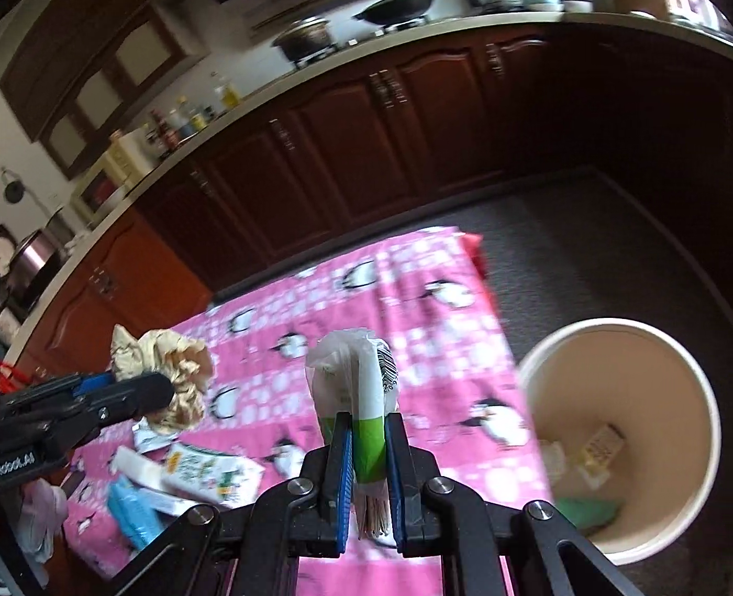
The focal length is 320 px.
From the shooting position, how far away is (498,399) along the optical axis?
0.226 m

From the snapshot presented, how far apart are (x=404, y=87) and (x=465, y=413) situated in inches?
45.52

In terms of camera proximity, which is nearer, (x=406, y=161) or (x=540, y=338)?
(x=540, y=338)

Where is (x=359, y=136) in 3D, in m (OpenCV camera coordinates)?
(-0.022, -0.621, 1.128)

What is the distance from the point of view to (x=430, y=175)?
1249 mm

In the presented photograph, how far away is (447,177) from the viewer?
1260mm

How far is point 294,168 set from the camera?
1.202 meters

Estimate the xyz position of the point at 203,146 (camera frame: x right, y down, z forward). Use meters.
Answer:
(-0.640, -0.631, 1.079)

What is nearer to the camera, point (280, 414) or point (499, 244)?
point (280, 414)

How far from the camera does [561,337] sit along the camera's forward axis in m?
0.315

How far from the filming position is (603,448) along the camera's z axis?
35.7cm

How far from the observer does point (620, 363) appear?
12.32 inches

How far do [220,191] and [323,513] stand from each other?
1.410 meters

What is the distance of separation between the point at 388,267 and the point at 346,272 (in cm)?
6.1

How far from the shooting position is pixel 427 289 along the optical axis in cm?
33.1

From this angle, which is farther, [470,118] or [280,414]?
[470,118]

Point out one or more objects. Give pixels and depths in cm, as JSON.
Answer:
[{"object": "cream trash bin", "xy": [621, 436], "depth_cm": 36.2}, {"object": "green-printed carton", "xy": [207, 473], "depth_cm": 23.9}, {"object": "blue packet", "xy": [131, 512], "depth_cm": 18.8}]

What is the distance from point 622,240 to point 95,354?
1.927 metres
